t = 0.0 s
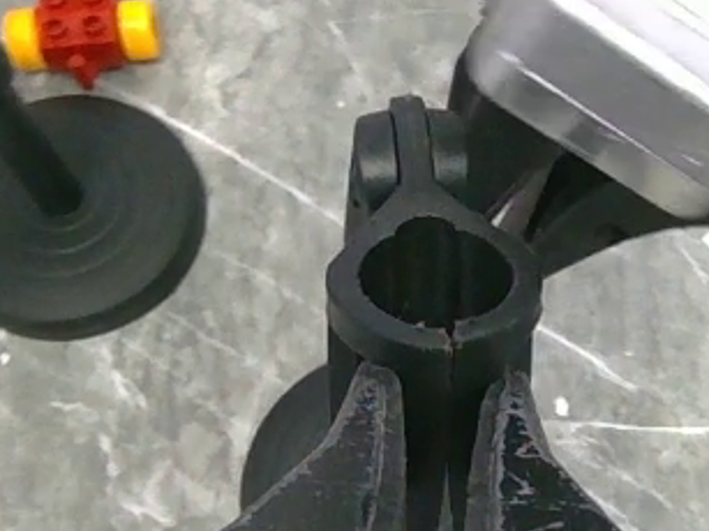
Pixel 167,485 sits 40 centimetres from the camera.
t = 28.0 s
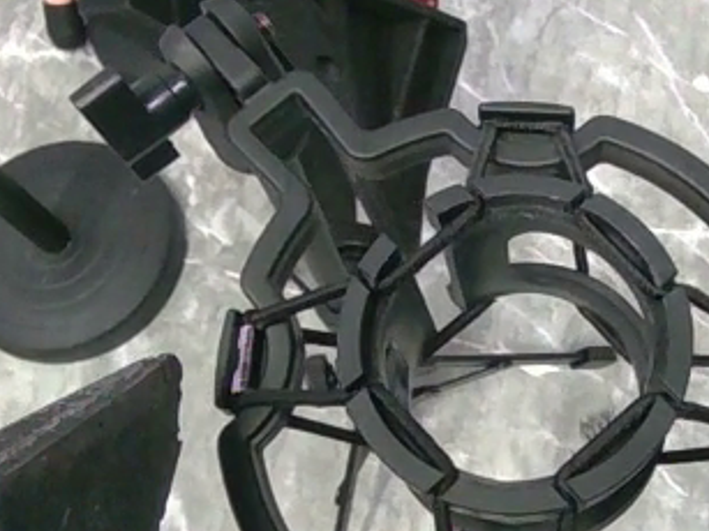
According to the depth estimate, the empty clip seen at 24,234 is 49 centimetres from the camera.
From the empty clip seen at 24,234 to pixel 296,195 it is 34 centimetres.
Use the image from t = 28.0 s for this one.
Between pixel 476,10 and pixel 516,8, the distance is 2 centimetres.
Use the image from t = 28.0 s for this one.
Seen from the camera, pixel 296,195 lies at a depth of 18 centimetres.
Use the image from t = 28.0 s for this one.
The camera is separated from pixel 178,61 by 19 centimetres.
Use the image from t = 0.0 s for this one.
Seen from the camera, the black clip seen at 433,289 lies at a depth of 16 centimetres.
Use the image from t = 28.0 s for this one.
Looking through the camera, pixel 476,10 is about 54 centimetres away.
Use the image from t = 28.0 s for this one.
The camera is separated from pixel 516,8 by 54 centimetres.
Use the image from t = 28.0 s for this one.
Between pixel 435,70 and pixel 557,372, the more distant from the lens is pixel 557,372.
